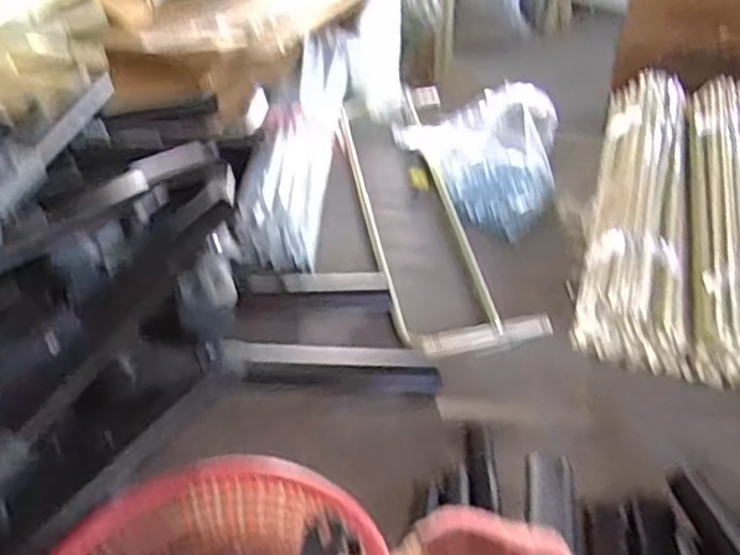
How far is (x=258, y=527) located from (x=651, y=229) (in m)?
0.64

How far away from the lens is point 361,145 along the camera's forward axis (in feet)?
4.26

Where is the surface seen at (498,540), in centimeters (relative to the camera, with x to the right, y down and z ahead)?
(5.7, 11.4, 32.4)

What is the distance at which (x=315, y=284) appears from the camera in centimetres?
103.0

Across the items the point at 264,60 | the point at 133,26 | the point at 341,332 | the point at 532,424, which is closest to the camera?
the point at 532,424

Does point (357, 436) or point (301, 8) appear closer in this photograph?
point (357, 436)

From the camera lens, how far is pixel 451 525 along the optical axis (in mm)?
331

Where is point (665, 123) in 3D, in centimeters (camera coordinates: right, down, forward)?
(51.2, -26.7, 121.1)

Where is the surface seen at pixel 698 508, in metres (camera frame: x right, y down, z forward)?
(0.325, 0.227, 0.711)

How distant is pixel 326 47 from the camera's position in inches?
58.68

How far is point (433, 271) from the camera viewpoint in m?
1.10

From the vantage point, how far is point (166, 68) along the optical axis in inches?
53.81

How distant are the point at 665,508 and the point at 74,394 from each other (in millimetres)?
621

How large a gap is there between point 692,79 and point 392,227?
50.29 inches

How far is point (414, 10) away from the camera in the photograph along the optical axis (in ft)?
7.28

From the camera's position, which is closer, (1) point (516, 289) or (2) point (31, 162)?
(2) point (31, 162)

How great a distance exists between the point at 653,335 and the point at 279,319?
47.9 cm

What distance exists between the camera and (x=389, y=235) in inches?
45.17

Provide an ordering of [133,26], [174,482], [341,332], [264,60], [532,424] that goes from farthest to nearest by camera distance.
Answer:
[133,26]
[264,60]
[341,332]
[532,424]
[174,482]

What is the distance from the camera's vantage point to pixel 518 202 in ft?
3.86

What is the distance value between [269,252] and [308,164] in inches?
6.72

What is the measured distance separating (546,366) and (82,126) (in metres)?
0.73

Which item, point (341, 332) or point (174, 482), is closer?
point (174, 482)
